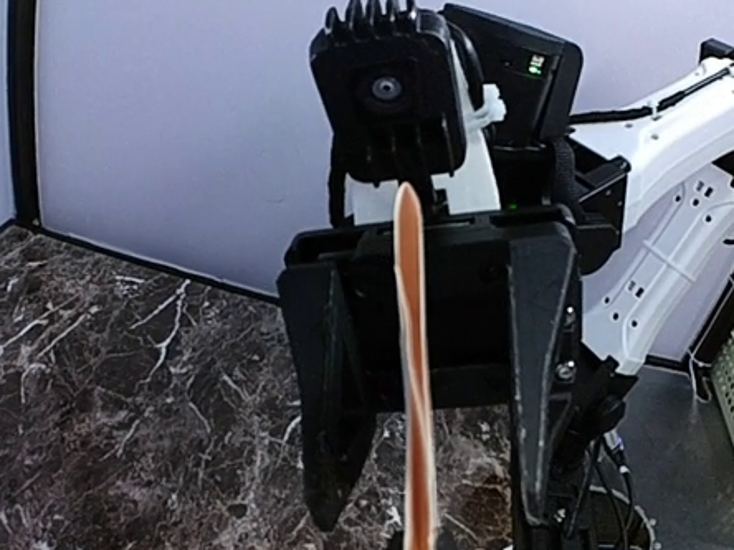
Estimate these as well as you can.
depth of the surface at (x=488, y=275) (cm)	17.4
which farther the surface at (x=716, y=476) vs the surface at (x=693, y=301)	surface at (x=693, y=301)
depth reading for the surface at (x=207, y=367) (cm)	57.9
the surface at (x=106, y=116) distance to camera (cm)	68.9
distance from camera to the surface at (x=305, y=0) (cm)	57.3
